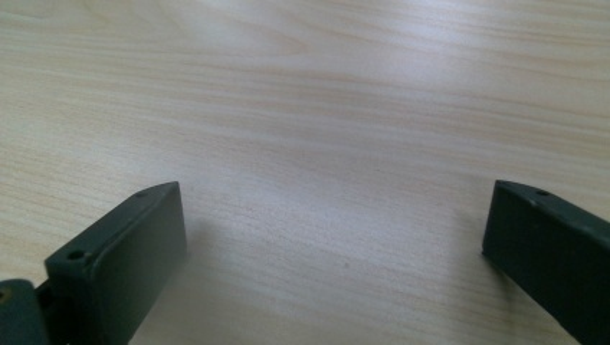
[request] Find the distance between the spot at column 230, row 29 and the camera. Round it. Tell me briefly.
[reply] About 14 centimetres from the camera.
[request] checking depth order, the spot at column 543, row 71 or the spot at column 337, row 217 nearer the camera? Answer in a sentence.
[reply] The spot at column 337, row 217 is the nearer one.
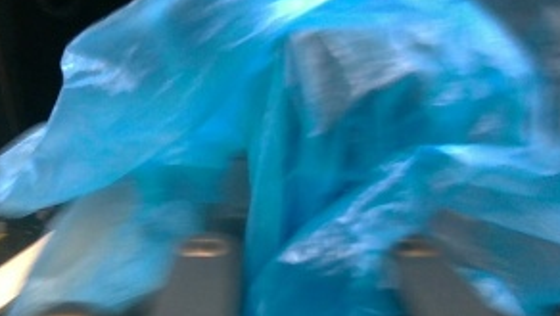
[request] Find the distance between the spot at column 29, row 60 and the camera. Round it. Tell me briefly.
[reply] About 145 centimetres from the camera.
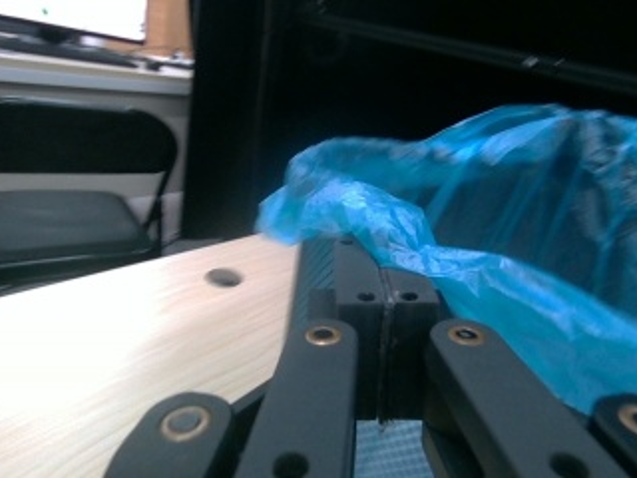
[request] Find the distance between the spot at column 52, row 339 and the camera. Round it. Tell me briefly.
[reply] About 43 centimetres from the camera.
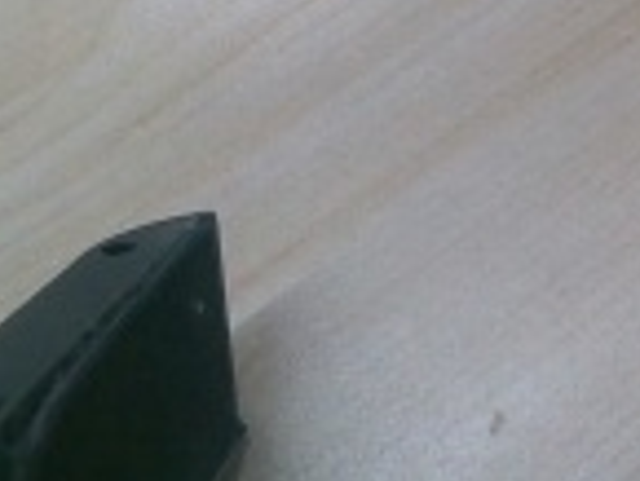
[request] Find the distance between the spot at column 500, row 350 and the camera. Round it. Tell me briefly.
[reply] About 11 centimetres from the camera.
